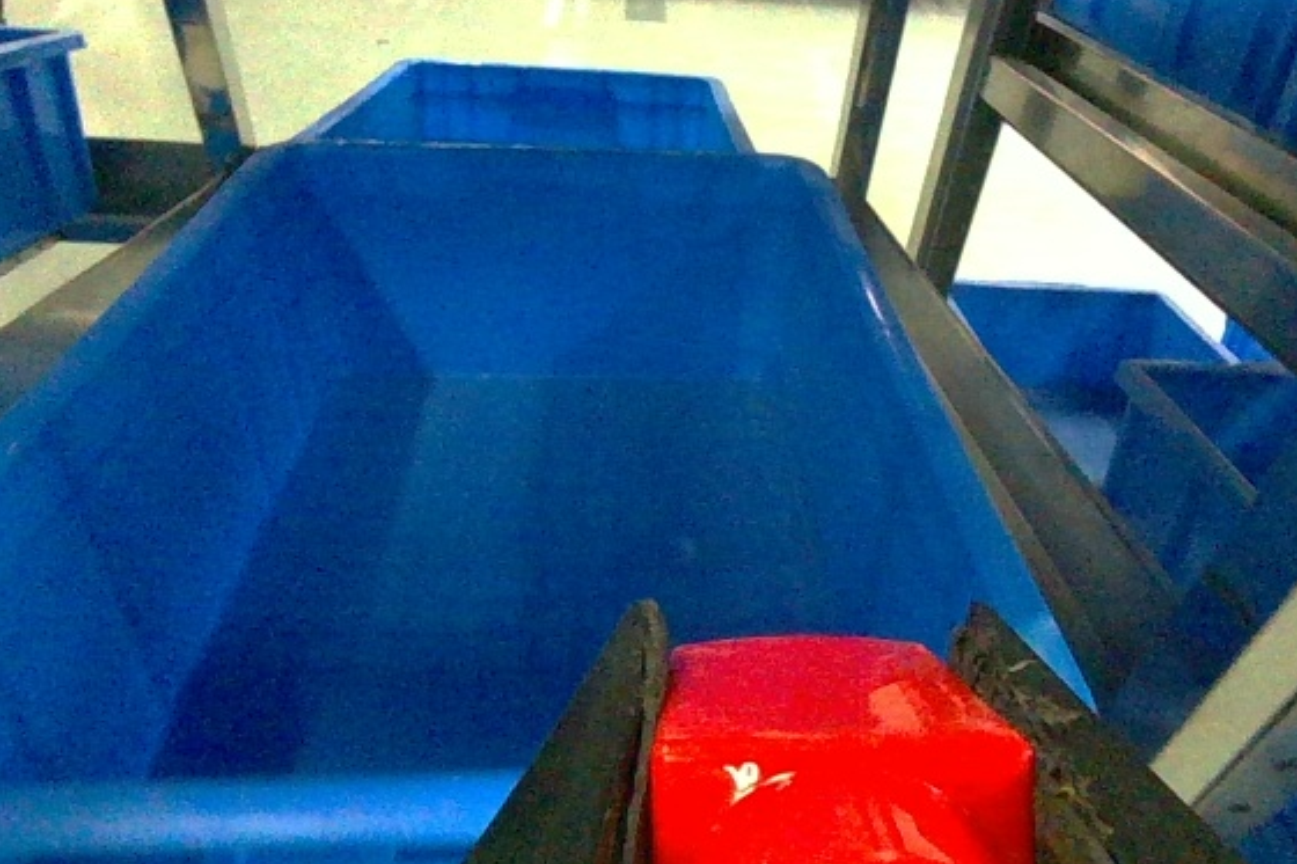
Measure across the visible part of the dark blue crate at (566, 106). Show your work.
True span: about 32.6 cm
Opposite edges: (350, 98), (736, 114)
Apparent span = sqrt((736 - 350)^2 + (114 - 98)^2) = 386 px
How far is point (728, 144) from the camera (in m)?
0.782
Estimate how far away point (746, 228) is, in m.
0.584
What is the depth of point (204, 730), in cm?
38.8
